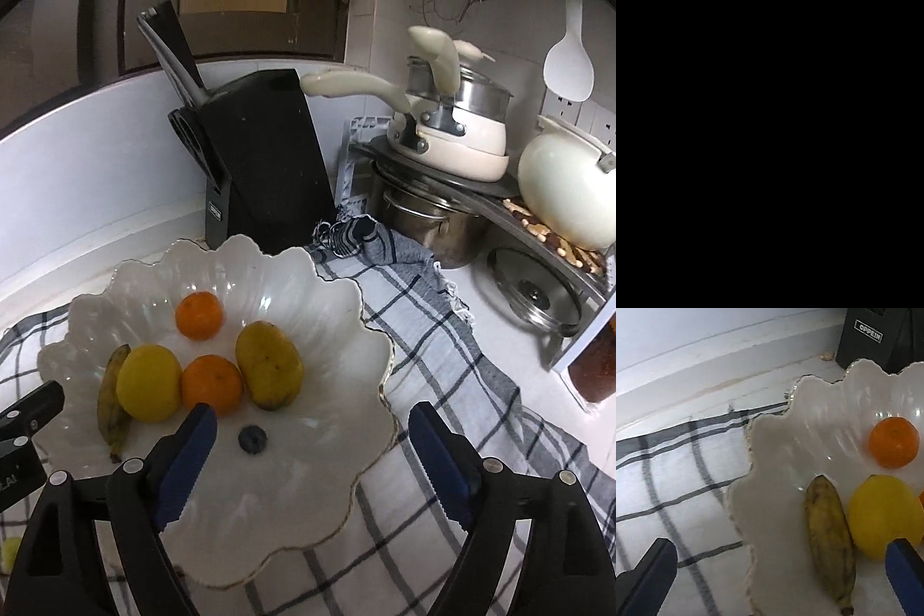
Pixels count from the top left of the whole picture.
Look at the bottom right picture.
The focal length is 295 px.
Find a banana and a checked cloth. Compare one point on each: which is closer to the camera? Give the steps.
Banana: at (830, 537), depth ≈ 19.3 cm
Checked cloth: at (670, 472), depth ≈ 26.9 cm
Compare the depths: 19.3 < 26.9
Closer: banana
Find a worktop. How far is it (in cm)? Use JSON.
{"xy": [689, 376], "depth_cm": 31.6}
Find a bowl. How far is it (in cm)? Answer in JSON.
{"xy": [880, 386], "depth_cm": 25.5}
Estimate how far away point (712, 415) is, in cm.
31.1
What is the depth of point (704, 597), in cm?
20.1
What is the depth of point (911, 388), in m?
0.255
